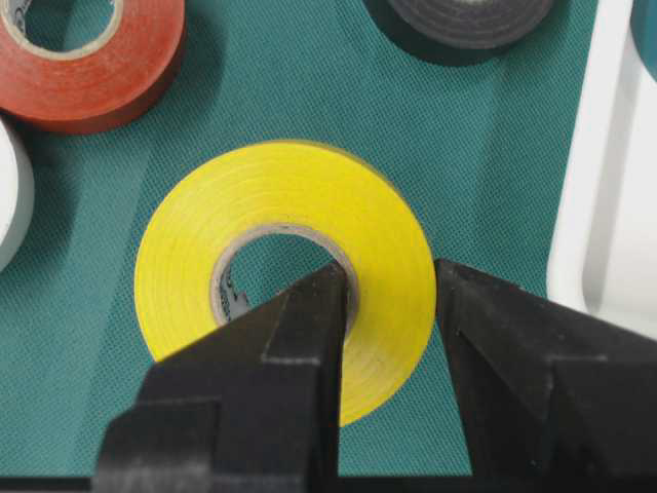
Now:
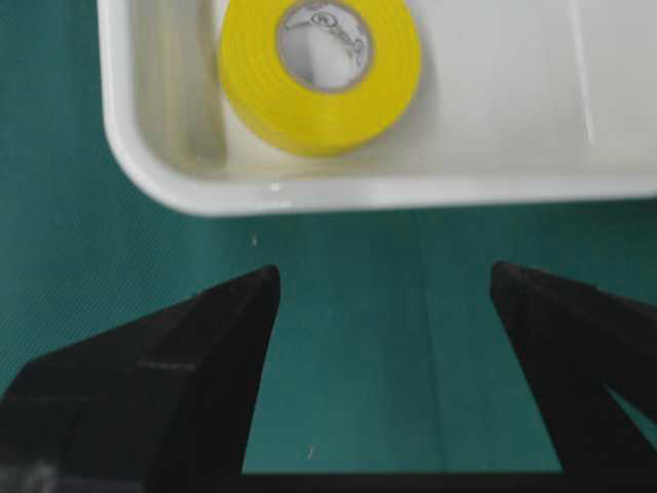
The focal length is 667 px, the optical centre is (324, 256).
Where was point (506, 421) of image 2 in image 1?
out of view
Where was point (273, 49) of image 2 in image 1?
out of view
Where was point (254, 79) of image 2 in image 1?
out of view
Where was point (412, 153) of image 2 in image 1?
out of view
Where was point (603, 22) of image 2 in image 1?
out of view
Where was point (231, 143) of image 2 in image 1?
[607, 291]
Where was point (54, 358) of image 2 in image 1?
on the gripper
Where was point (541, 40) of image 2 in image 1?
out of view
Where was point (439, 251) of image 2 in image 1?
out of view
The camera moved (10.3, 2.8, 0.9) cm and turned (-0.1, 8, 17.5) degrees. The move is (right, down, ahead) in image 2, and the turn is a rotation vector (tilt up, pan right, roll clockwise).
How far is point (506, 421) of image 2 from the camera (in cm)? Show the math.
In image 1: out of view, so can't triangulate
Depth ≈ 26.9 cm
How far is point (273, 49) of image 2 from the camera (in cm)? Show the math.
In image 1: out of view, so can't triangulate
Depth ≈ 23.6 cm
